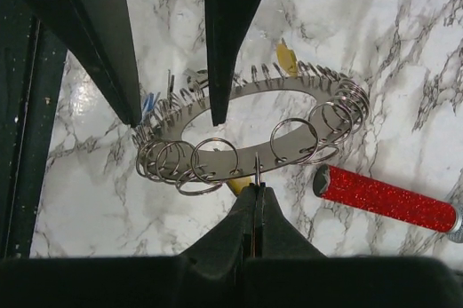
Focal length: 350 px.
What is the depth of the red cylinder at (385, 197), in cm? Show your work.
Real span ≈ 3.7 cm
Edges: (380, 214), (390, 184)
Span in pixels = √((390 - 380)² + (214 - 184)²) = 32 px
Distance from the camera = focal length × real span / span in pixels = 350 × 3.7 / 32 = 40.5 cm
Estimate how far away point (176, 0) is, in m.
0.32
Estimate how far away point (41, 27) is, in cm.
31.0
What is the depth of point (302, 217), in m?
0.43
